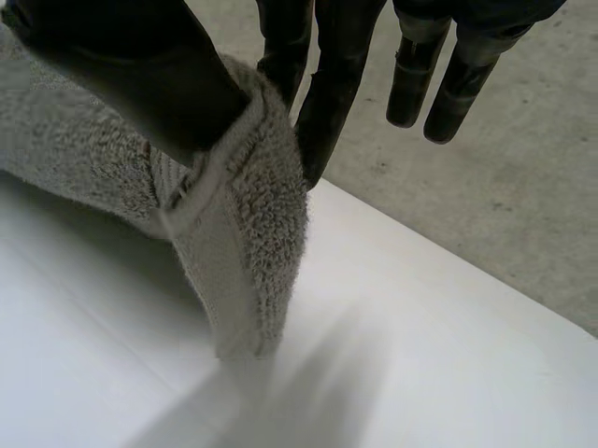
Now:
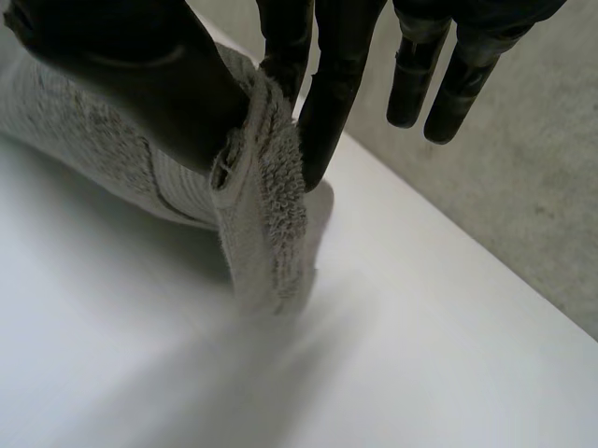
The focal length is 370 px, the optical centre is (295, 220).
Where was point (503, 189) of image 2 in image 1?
[458, 191]
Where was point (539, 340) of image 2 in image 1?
[529, 334]
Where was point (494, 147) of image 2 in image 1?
[442, 152]
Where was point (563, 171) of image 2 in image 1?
[510, 164]
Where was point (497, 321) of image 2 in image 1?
[485, 321]
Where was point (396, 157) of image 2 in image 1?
[350, 178]
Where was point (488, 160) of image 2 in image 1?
[438, 165]
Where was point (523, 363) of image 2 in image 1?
[521, 359]
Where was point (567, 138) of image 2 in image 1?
[506, 133]
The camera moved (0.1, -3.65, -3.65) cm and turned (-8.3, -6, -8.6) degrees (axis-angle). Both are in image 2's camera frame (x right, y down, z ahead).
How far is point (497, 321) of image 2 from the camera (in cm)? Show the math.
Match in image 1: (485, 321)
Lens distortion: small
Corrected for the turn = (485, 321) rotated by (8.3, 6, 8.6) degrees = (515, 300)
Shift in y = 300 - 321 = -21 px
Pixels from centre = 300 - 220 = 80 px
Depth = (focal length × move down - pixels from centre × move ahead) / shift = (370 × (-3.65) - 80 × (-3.65)) / (-21) = (-1350.5 - (-292)) / (-21) = -1058.5 / (-21) = 50.4 cm
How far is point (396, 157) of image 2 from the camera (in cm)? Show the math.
Match in image 1: (350, 178)
Lens distortion: small
Corrected for the turn = (350, 178) rotated by (8.3, 6, 8.6) degrees = (402, 133)
Shift in y = 133 - 157 = -24 px
Pixels from centre = 133 - 220 = -87 px
Depth = (focal length × move down - pixels from centre × move ahead) / shift = (370 × (-3.65) - (-87) × (-3.65)) / (-24) = (-1350.5 - 317.55) / (-24) = -1668.05 / (-24) = 69.5 cm
